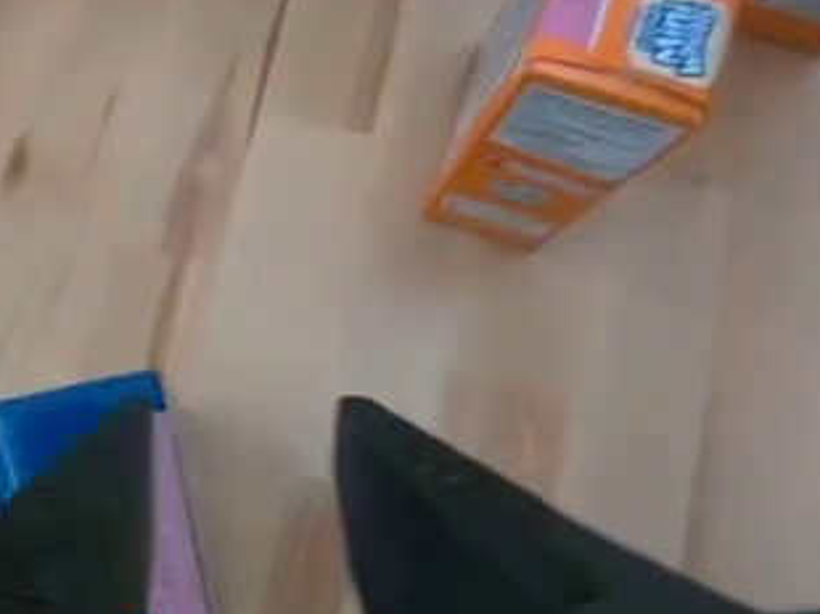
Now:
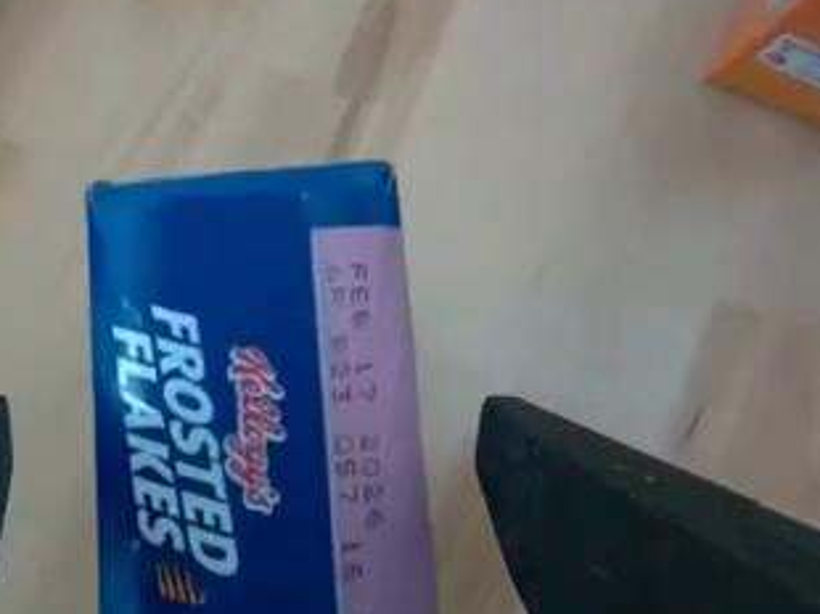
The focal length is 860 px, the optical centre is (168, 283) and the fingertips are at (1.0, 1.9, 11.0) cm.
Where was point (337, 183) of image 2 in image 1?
[130, 389]
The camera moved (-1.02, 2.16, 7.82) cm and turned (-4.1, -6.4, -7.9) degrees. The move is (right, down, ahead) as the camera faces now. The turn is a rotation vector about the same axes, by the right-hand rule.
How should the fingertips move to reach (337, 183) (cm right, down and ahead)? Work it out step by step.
Same point in image 1: (130, 389)
Lens distortion: small
Without the rotation = (130, 389) rotated by (4.1, 6.4, 7.9) degrees = (216, 328)
Parallax in y = 328 - 183 = 145 px
Pixels from centre = 328 - 283 = 45 px
Depth = (focal length × move down - pixels from centre × move ahead) / parallax = (860 × 2.16 - 45 × 7.82) / 145 = (1857.6 - 351.9) / 145 = 1505.7 / 145 = 10.4 cm
Right of the camera = (x - centre x) × depth / focal length = (337 - 168) × 10.4 / 860 = 2.0 cm
Down from the camera = (y - centre y) × depth / focal length = (183 - 283) × 10.4 / 860 = -1.2 cm
Offset = (right, down, depth) - fingertips = (2.0, -1.2, 10.4) - (1.0, 1.9, 11.0) = (1.0, -3.1, -0.6) cm
Between the fingers? no
